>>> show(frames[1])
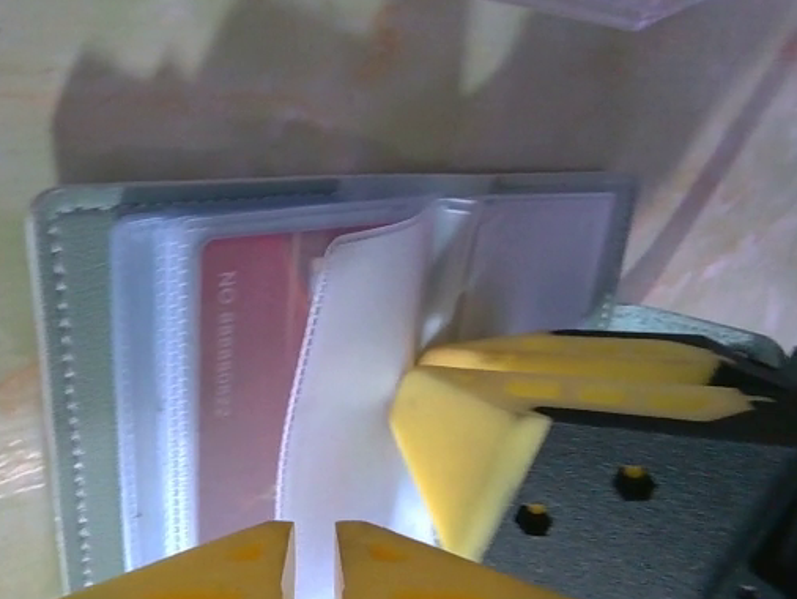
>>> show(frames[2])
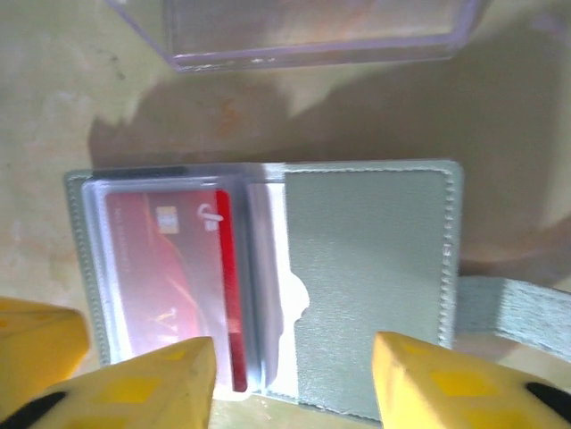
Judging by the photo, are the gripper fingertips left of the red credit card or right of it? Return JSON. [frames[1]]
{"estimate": "right"}
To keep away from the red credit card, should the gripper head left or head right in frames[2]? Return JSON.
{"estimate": "right"}
